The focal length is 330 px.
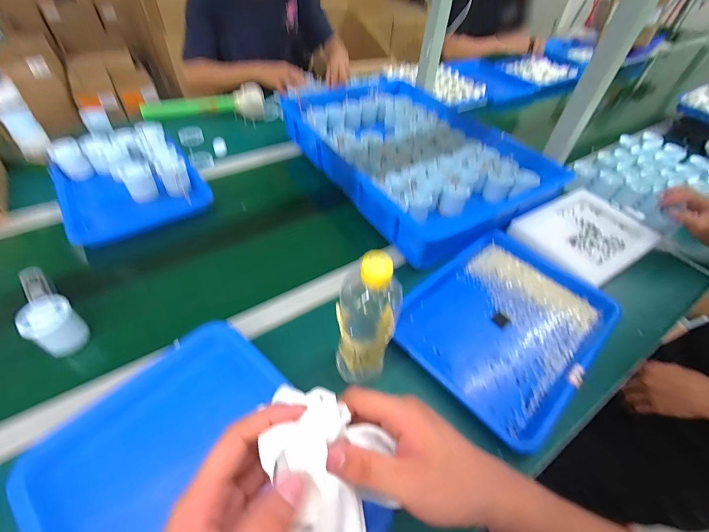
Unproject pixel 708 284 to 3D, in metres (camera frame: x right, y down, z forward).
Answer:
(0.703, 0.036, 0.649)

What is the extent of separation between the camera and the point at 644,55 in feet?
5.270

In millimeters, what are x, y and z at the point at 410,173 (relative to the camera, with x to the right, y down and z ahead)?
(122, -202, 712)

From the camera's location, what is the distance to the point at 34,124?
0.716 m

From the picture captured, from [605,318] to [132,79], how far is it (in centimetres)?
289.2

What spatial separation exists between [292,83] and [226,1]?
1.187 feet

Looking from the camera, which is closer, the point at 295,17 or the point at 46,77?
the point at 295,17

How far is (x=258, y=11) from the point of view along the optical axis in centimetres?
109.2

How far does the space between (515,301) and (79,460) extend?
640mm

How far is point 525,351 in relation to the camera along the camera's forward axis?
0.498 metres

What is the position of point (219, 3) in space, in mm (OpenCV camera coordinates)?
(-427, -830, 1031)

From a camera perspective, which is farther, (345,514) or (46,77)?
(46,77)

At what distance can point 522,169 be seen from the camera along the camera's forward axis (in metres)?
0.728

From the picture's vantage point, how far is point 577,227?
2.215ft

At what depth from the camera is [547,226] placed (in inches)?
26.09

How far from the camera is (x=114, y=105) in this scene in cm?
198.6

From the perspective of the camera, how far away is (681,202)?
2.110 feet

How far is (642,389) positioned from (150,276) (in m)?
1.281

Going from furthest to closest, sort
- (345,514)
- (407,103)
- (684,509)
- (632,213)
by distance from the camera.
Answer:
(407,103)
(632,213)
(684,509)
(345,514)

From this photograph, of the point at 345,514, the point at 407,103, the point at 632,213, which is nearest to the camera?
the point at 345,514

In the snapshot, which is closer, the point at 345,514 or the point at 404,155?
the point at 345,514

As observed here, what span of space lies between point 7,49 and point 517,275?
2.787m

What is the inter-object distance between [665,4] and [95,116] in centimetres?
234.6
